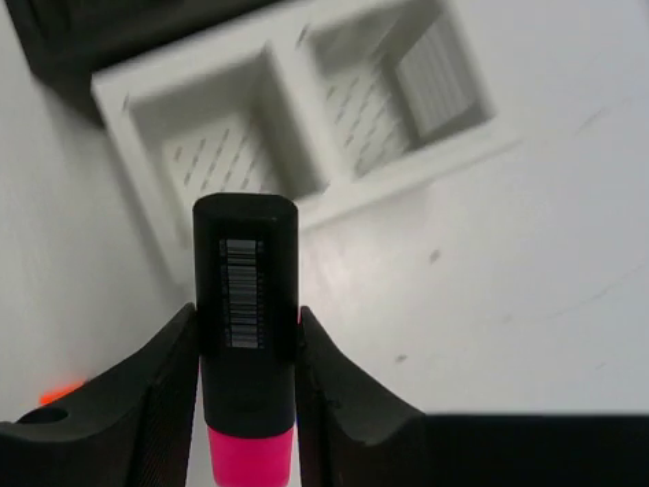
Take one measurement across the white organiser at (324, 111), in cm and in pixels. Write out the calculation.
Actual span ≈ 18.0 cm
Edge pixels: (132, 183), (467, 40)
Apparent span = √((467 − 132)² + (183 − 40)²) = 364 px
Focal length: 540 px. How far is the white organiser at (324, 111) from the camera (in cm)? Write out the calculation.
Distance = focal length × actual span / apparent span = 540 × 18.0 / 364 = 26.7 cm
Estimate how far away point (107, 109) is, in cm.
25.6
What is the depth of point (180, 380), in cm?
10.2
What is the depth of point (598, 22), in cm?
40.2
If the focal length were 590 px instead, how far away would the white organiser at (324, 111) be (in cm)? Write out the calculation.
Distance = focal length × actual span / apparent span = 590 × 18.0 / 364 = 29.2 cm
